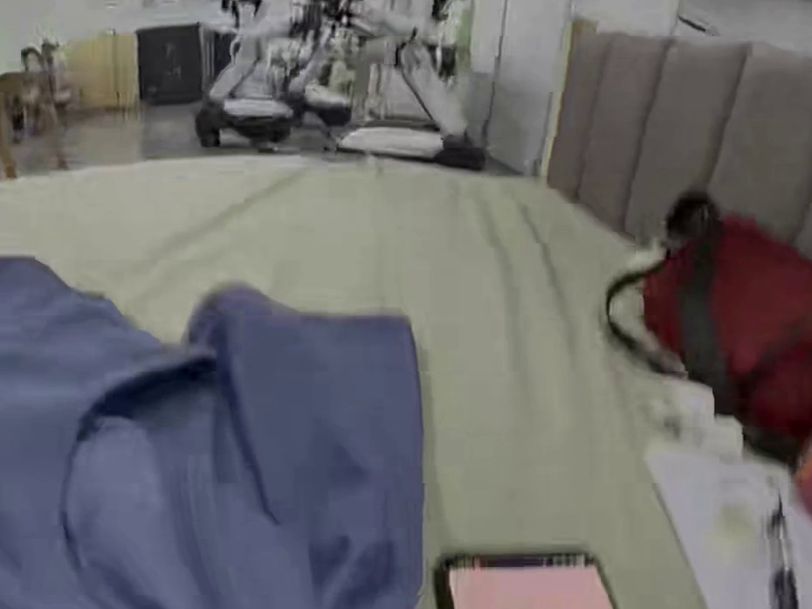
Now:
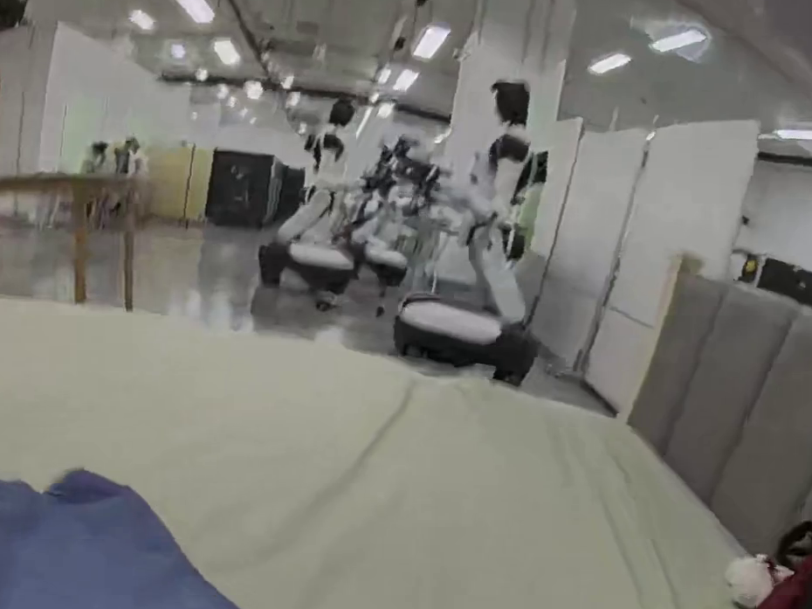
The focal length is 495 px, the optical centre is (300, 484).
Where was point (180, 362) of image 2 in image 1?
[87, 189]
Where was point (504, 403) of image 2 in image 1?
[404, 171]
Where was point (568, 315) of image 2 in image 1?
[521, 128]
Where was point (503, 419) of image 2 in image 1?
[400, 181]
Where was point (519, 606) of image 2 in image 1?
[364, 272]
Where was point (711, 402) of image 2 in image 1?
[610, 139]
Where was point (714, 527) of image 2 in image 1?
[620, 240]
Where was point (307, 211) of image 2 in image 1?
[236, 67]
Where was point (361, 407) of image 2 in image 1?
[245, 178]
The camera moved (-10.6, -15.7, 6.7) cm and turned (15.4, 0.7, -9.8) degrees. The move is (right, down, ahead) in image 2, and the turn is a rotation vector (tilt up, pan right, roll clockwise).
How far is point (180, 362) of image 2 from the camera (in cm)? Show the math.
In image 1: (87, 189)
Lens distortion: too large to triangulate
Depth ≈ 70.0 cm
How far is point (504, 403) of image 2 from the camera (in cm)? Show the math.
In image 1: (404, 171)
Lens distortion: too large to triangulate
Depth ≈ 80.3 cm
